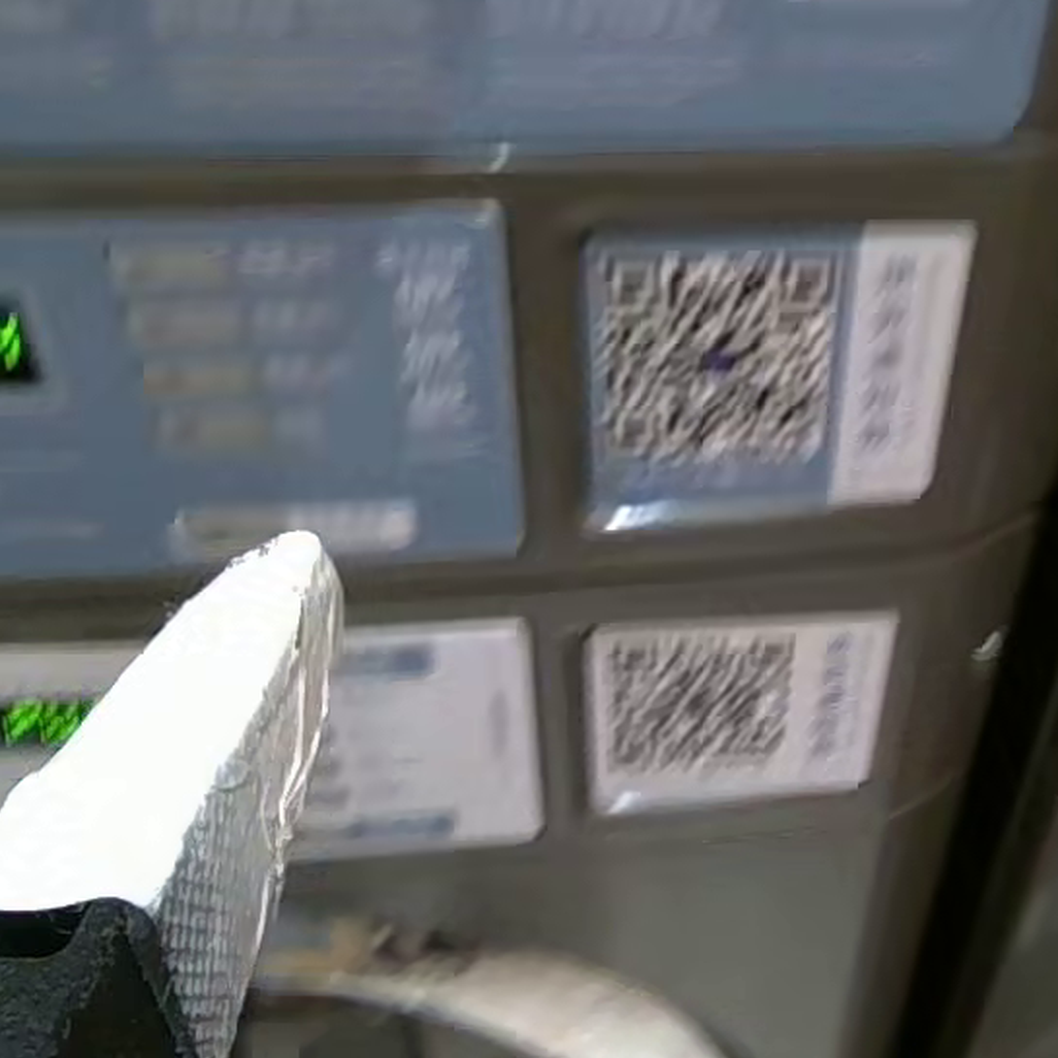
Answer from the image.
Measured across, the square QR code sticker @ x=732, y=701 comes to 102 mm.
The camera sees the square QR code sticker @ x=732, y=701 at a depth of 432 mm.
